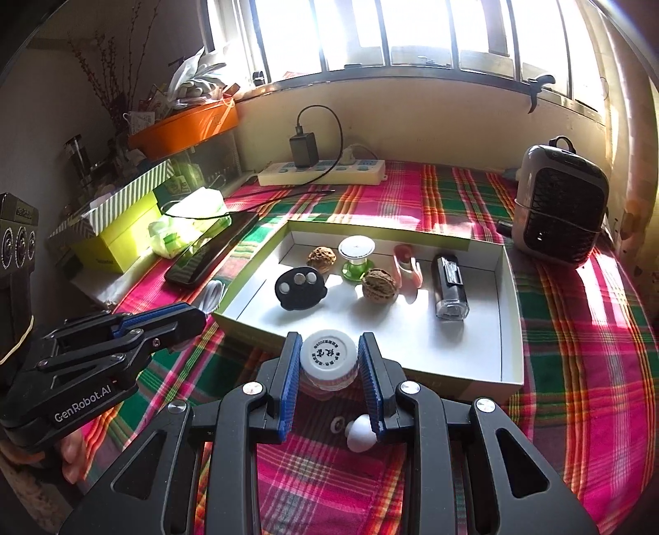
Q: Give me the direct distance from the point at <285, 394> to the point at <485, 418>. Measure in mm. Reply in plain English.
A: That's roughly 66 millimeters.
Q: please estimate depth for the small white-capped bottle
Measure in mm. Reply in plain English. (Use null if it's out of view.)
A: It's roughly 108 millimeters from the lens.
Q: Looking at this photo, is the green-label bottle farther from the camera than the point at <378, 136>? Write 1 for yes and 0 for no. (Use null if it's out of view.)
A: null
